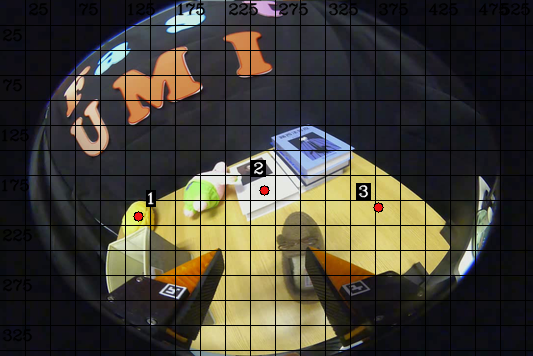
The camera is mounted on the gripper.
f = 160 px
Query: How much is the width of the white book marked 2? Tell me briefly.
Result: I'd say 166mm.
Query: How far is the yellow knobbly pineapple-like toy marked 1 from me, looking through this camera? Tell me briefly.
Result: About 442mm from the camera.
